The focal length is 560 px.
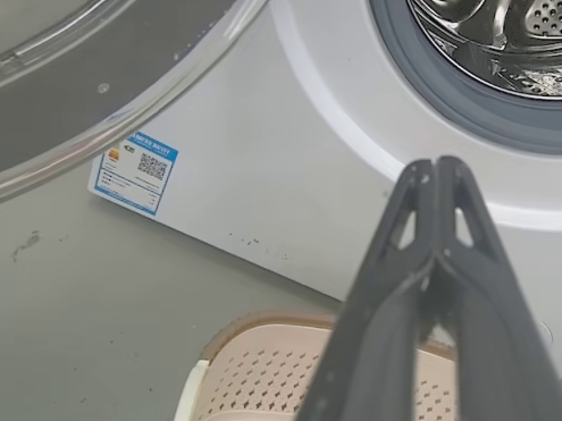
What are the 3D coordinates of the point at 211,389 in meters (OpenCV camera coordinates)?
(-0.054, 0.149, 0.526)

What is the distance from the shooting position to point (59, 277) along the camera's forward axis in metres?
0.64

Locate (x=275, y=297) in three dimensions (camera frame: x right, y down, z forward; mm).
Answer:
(-3, 99, 691)

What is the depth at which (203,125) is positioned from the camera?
1.831 ft

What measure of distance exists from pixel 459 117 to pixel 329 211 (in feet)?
0.56

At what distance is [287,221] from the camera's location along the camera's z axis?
2.024 ft

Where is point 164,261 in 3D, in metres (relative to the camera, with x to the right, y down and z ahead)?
(-0.122, 0.053, 0.685)

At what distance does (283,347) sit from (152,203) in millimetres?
225

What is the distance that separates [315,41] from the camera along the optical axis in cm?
48.0

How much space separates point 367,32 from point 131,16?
21.2 cm

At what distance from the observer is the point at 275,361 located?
0.55 metres

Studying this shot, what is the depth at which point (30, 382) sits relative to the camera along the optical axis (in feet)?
1.89

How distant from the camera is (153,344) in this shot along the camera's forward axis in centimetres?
62.6

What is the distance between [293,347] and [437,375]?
132 mm

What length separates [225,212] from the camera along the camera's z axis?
63.5cm

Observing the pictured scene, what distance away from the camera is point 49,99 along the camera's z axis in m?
0.31
